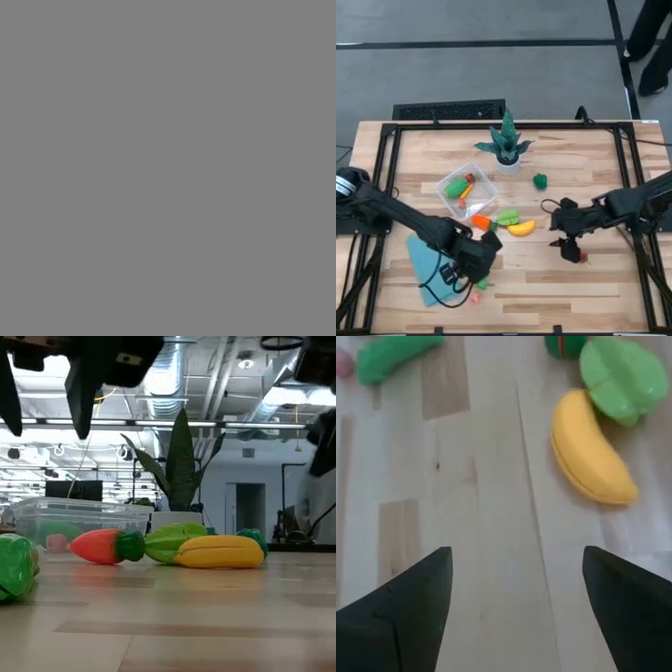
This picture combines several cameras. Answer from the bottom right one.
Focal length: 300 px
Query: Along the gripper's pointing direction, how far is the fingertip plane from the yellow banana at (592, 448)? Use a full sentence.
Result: Along the gripper's pointing direction, the yellow banana at (592, 448) lies ahead of the fingertips by 4.3 inches.
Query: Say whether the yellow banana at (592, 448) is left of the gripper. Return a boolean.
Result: false
